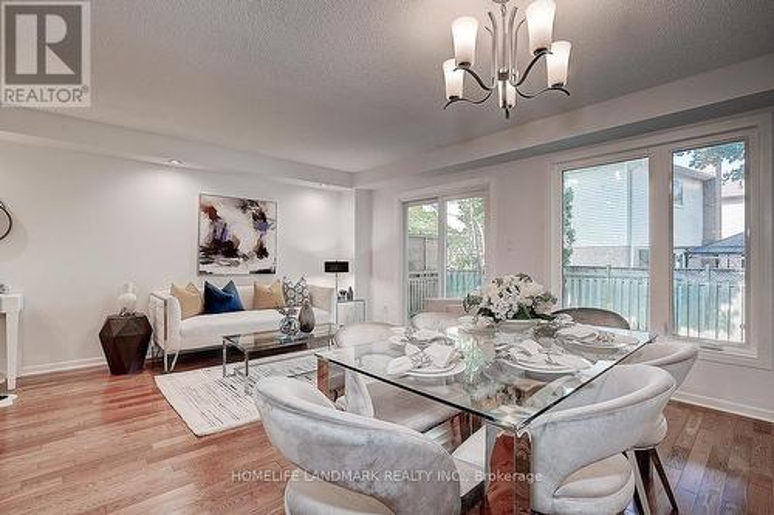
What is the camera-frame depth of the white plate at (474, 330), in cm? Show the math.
Edge pixels: (458, 329), (495, 328)
True size across the line of sight: about 21.2 cm
Size in the image = sqrt((495 - 458)^2 + (329 - 328)^2) = 37 px
Focal length: about 370 px
Depth = focal length * true size / size in the image = 370 * 21.2 / 37 = 212.0 cm
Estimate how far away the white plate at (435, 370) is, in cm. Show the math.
Edge pixels: (408, 375), (464, 367)
True size across the line of sight: about 22.1 cm
Size in the image = sqrt((464 - 408)^2 + (375 - 367)^2) = 57 px
Depth = focal length * true size / size in the image = 370 * 22.1 / 57 = 143.5 cm
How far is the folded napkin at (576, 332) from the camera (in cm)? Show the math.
Edge pixels: (557, 331), (597, 331)
True size across the line of sight: about 20.7 cm
Size in the image = 597 - 557 = 40 px
Depth = focal length * true size / size in the image = 370 * 20.7 / 40 = 191.5 cm
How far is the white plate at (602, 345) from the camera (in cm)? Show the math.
Edge pixels: (567, 347), (637, 345)
True size across the line of sight: about 34.2 cm
Size in the image = sqrt((637 - 567)^2 + (347 - 345)^2) = 70 px
Depth = focal length * true size / size in the image = 370 * 34.2 / 70 = 180.8 cm
